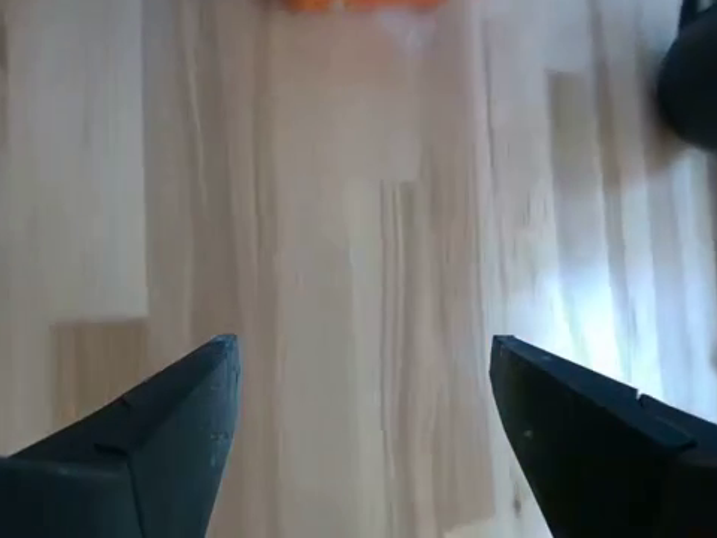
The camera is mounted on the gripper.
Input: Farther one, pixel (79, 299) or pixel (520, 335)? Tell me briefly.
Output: Pixel (520, 335) is the more distant one.
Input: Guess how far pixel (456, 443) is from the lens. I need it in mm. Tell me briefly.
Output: Somewhere near 240mm.
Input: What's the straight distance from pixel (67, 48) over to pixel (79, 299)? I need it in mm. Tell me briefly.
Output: I'd say 92mm.
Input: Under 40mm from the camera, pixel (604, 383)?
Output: No
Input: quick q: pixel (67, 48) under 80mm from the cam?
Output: No
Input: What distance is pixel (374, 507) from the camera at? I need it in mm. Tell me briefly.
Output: The depth is 216mm.
